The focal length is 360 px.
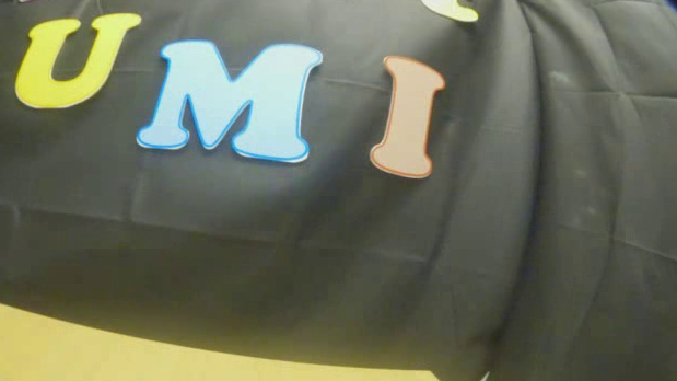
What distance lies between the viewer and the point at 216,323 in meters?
0.679

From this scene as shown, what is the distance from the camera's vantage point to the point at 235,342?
68.2 cm

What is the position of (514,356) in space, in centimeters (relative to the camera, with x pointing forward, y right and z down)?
(67.4, 42.7, 37.4)

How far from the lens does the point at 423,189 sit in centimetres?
79.7

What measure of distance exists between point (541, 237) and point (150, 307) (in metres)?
0.900

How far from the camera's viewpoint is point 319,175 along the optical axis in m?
0.739

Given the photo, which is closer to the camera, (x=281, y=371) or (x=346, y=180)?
(x=281, y=371)

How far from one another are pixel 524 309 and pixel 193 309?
74.5cm

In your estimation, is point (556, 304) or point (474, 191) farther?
point (474, 191)

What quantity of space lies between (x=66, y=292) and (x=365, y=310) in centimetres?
70.2

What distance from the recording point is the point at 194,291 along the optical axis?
677mm

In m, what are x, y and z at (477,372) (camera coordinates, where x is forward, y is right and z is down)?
(0.760, 0.382, 0.474)

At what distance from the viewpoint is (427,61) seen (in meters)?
0.830

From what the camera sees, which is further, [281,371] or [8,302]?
[8,302]

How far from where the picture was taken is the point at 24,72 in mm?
666

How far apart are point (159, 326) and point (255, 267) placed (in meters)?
0.267

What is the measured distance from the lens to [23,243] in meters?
0.620

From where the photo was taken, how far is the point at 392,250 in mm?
768

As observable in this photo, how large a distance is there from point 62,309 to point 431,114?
3.326 ft

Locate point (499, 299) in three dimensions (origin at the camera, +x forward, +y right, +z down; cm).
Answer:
(77.4, 39.8, 25.7)

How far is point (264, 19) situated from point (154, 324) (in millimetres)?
849
